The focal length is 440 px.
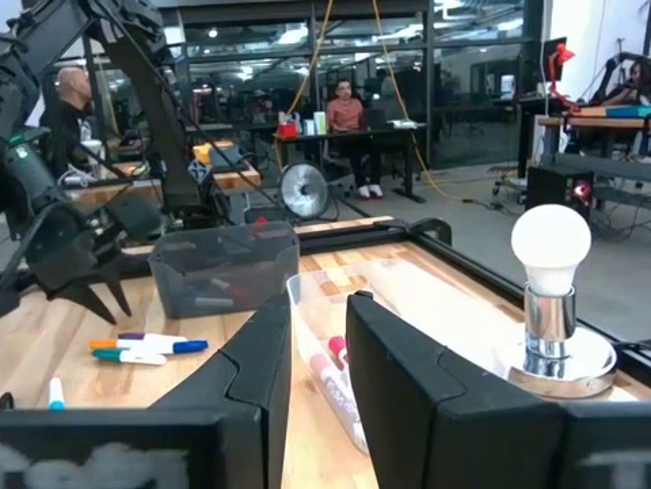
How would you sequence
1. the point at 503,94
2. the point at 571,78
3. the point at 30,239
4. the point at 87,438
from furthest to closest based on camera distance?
1. the point at 503,94
2. the point at 571,78
3. the point at 30,239
4. the point at 87,438

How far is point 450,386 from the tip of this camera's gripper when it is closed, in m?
0.048

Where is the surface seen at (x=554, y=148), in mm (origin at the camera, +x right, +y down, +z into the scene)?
(1755, -740, 3560)

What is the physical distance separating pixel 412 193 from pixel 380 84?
108.1 centimetres

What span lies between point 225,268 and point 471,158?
176.63 inches

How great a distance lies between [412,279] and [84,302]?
43.2 cm

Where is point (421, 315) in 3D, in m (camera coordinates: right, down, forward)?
(0.113, 0.085, 0.543)

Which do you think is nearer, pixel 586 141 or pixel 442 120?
pixel 586 141

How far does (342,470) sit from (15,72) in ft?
1.407

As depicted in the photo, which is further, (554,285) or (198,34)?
(198,34)

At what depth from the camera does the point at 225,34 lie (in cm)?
376.9

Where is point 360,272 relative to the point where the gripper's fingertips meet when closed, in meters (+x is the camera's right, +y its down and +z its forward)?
(0.051, 0.025, 0.580)

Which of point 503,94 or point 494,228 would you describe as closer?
point 494,228

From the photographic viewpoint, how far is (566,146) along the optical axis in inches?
138.78

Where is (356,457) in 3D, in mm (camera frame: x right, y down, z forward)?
(22, 158, 332)

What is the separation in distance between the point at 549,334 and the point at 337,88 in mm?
3615

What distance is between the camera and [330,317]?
0.548 meters

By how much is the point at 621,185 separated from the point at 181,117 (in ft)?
11.743

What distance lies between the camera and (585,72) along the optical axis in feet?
12.194

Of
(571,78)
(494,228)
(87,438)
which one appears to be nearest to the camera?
(87,438)

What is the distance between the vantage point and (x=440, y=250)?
733 mm

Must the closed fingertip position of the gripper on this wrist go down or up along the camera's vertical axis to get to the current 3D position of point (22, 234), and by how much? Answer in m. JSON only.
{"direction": "up", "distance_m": 0.027}

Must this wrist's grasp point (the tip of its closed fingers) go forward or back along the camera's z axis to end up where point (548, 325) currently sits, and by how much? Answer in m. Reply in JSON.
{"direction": "forward", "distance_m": 0.285}

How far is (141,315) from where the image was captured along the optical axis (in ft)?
1.884

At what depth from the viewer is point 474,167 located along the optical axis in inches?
188.08

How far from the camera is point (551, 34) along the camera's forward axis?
3.841 metres

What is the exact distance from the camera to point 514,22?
4351 mm
